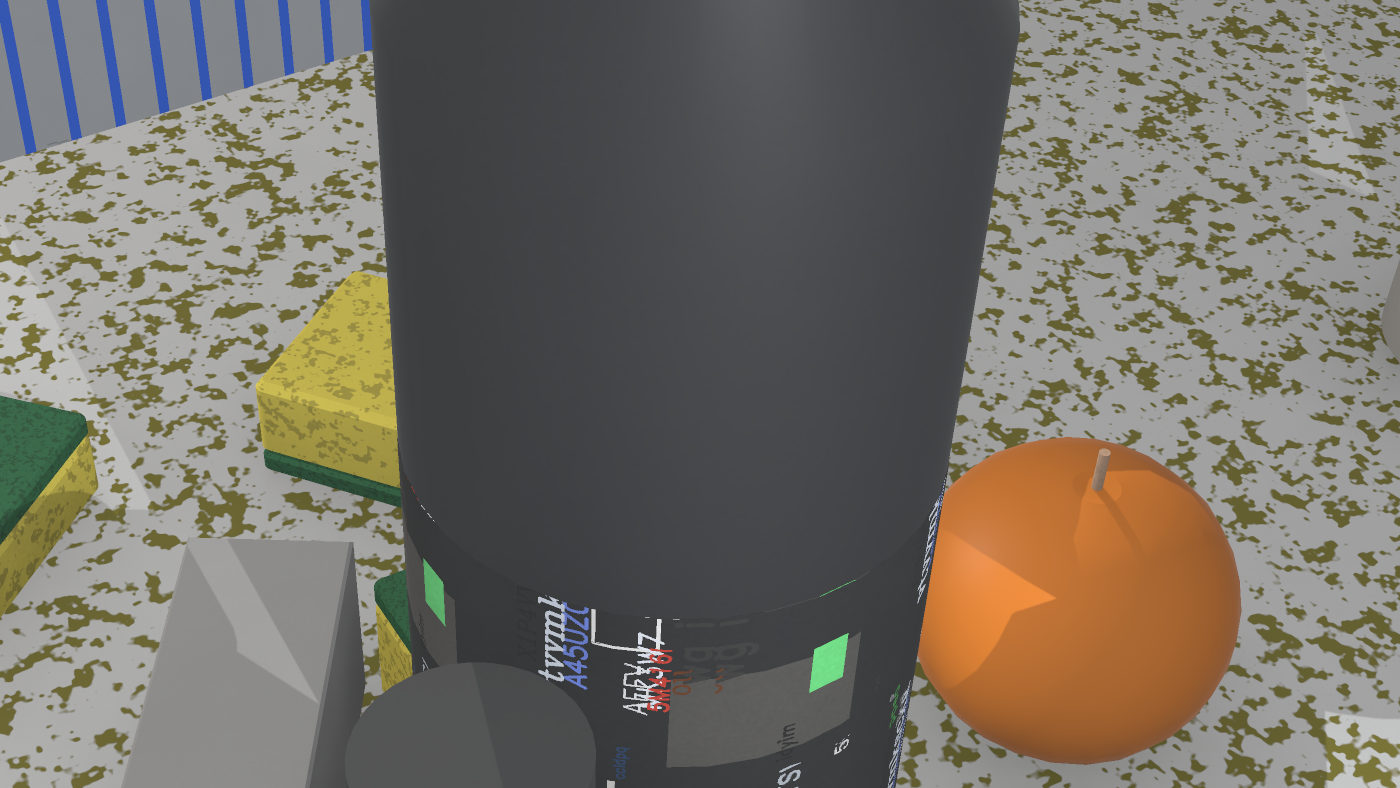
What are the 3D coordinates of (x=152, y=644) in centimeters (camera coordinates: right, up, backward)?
(-13.2, -6.0, -49.3)

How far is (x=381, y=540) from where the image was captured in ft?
1.718

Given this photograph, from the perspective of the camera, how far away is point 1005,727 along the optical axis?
17.72 inches

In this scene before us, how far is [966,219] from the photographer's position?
0.896 ft

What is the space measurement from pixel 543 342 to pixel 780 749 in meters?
0.087

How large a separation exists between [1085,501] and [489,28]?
234 mm

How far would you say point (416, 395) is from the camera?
294 millimetres

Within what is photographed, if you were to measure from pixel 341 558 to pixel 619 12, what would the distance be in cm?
23.5

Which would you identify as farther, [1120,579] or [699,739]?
[1120,579]

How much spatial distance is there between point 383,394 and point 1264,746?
234mm

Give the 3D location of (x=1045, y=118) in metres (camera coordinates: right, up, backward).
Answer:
(0.118, 0.094, -0.696)

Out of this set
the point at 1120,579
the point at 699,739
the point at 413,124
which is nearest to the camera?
the point at 413,124

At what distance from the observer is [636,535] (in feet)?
0.928

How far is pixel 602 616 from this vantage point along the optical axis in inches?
11.57

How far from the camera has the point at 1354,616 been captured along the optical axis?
51.8 centimetres

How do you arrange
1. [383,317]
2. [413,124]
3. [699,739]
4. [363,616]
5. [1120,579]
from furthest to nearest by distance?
[383,317] → [363,616] → [1120,579] → [699,739] → [413,124]

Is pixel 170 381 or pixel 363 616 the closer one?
pixel 363 616

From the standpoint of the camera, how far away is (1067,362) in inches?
23.36

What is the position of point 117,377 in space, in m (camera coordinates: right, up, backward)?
(-0.162, 0.005, -0.569)

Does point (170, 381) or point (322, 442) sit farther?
point (170, 381)

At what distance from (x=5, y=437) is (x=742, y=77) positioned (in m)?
0.325

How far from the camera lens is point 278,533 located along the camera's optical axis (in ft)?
1.719

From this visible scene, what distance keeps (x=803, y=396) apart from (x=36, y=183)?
1.429ft
